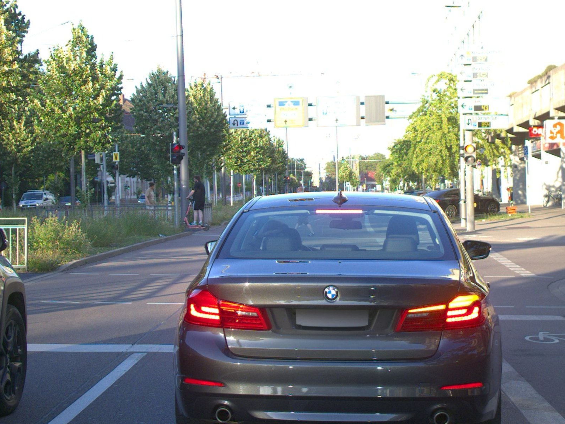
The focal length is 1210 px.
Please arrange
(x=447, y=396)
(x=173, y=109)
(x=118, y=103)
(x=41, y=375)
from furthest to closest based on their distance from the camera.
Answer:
(x=173, y=109), (x=118, y=103), (x=41, y=375), (x=447, y=396)

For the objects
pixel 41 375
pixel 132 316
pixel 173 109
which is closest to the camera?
pixel 41 375

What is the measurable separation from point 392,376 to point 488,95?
3730 centimetres

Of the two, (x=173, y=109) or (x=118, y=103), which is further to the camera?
(x=173, y=109)

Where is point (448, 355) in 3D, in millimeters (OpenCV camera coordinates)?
(827, 714, 6043)

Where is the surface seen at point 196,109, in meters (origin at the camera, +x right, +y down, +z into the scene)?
(-3.78, -4.47, 53.14)

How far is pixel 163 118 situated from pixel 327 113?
24.4 meters

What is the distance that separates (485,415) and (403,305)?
1.65 meters

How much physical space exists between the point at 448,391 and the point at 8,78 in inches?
901

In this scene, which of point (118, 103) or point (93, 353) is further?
point (118, 103)

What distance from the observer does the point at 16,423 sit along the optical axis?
7.80 meters

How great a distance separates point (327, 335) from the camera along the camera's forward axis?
611cm

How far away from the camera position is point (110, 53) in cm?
3649

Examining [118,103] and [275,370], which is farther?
[118,103]

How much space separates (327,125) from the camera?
76.1 m

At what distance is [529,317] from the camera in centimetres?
1423

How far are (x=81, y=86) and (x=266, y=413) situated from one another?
1221 inches

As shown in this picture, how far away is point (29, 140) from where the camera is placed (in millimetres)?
73936

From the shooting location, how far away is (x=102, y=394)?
884 cm

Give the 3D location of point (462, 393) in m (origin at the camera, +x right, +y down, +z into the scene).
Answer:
(0.90, 0.90, 6.06)

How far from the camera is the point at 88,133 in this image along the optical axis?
36324 mm

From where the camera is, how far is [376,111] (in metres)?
76.3

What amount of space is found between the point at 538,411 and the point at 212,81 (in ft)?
187
